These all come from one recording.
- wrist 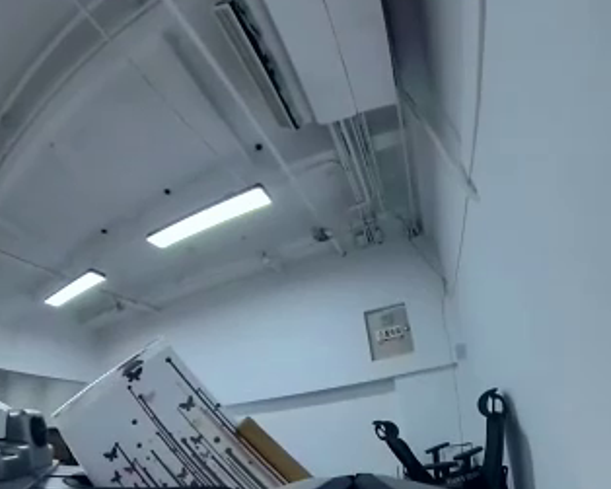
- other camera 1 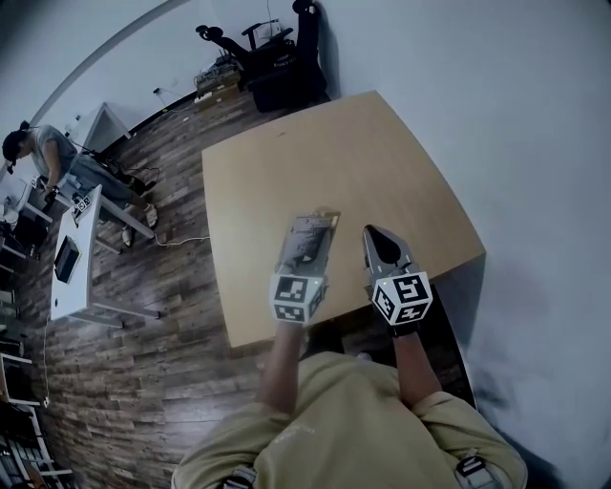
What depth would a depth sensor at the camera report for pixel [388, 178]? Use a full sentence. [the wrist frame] Pixel [388, 178] lies at roughly 270 cm from the camera.
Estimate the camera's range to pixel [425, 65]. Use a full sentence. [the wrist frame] Pixel [425, 65] has a depth from the camera of 165 cm.
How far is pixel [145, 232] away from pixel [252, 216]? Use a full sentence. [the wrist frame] From pixel [145, 232] to pixel [252, 216] it is 114 cm.
